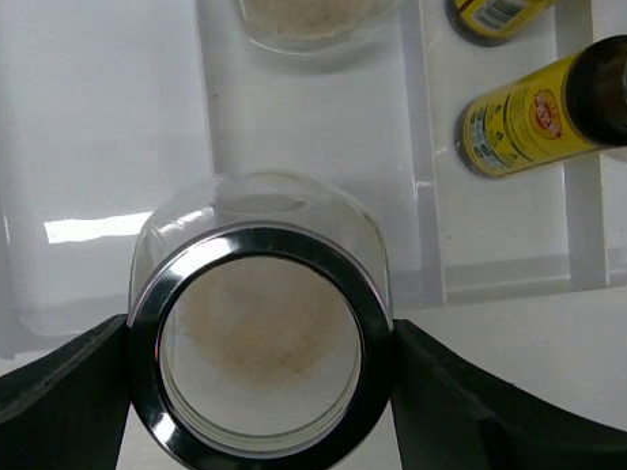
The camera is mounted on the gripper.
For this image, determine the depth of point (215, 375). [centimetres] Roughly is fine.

14

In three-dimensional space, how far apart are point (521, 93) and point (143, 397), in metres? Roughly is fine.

0.18

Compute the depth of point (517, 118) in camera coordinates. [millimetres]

219

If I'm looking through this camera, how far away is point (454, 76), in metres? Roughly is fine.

0.28

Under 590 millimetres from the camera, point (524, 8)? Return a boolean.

True

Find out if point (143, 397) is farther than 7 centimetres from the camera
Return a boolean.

True

